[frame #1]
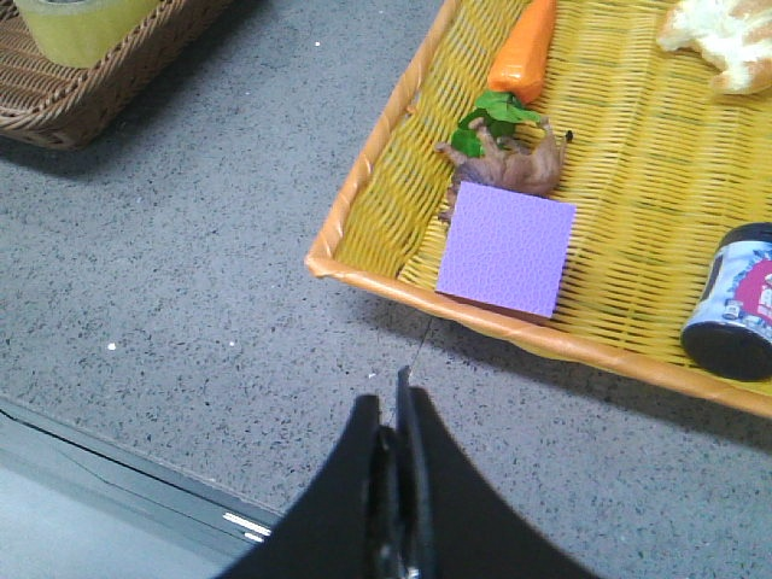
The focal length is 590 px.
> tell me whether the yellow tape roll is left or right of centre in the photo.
Left.
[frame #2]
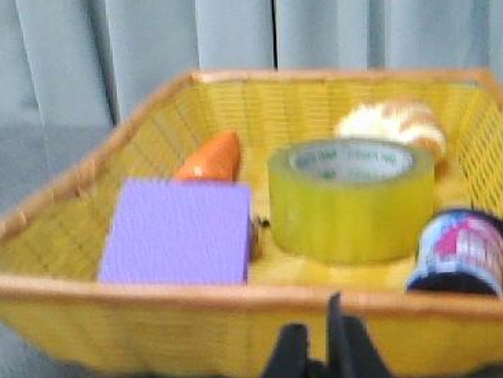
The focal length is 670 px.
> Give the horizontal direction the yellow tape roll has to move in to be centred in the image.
Left.
